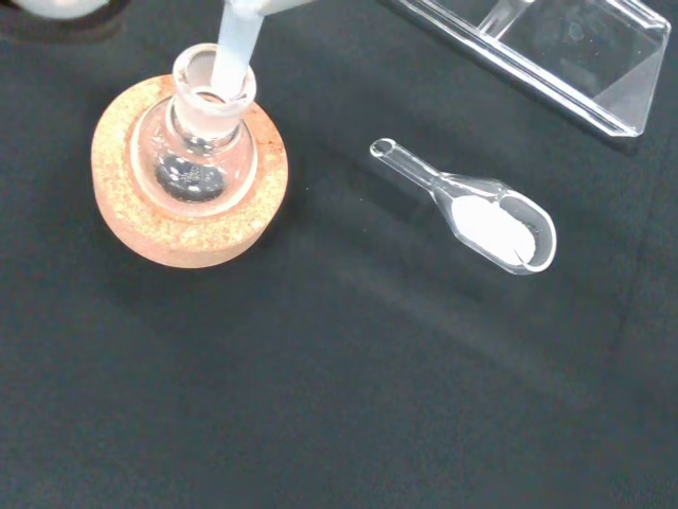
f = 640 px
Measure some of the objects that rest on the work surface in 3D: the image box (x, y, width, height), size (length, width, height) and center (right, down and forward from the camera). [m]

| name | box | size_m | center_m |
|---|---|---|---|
| glass weighing scoop | [370, 138, 187, 137] | [0.105, 0.032, 0.023] | [0.062, -0.023, 0.326] |

